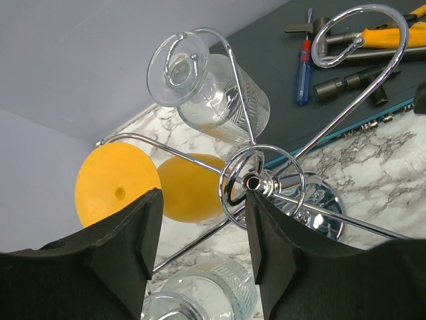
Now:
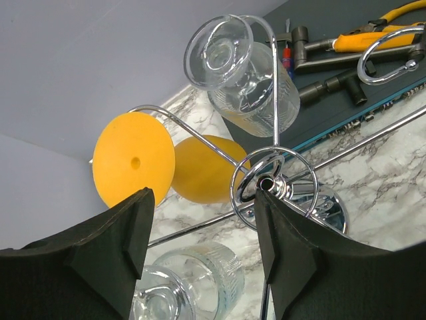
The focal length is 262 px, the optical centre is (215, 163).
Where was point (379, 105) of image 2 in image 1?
[399, 106]
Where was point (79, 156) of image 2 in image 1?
[88, 138]
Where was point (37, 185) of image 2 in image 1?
[45, 166]
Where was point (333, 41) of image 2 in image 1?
[357, 35]
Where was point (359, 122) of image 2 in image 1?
[377, 123]
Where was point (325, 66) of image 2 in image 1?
[346, 62]
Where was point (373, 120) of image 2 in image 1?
[392, 121]
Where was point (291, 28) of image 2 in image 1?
[313, 18]
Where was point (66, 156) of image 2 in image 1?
[74, 137]
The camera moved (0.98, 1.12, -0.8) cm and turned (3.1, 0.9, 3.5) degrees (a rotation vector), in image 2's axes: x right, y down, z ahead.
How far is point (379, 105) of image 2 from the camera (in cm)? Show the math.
Same point in image 1: (399, 106)
Lens distortion: small
Without the rotation = (399, 106) rotated by (-3.1, -0.9, -3.5) degrees = (388, 110)
Shift in x = 388 - 379 = 9 px, too small to triangulate
Estimated depth ≈ 41.8 cm
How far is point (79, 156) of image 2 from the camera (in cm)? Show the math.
Same point in image 1: (88, 138)
Lens distortion: small
Without the rotation = (88, 138) rotated by (-3.1, -0.9, -3.5) degrees = (82, 160)
Shift in y = 160 - 156 = 4 px, too small to triangulate
Estimated depth ≈ 66.2 cm
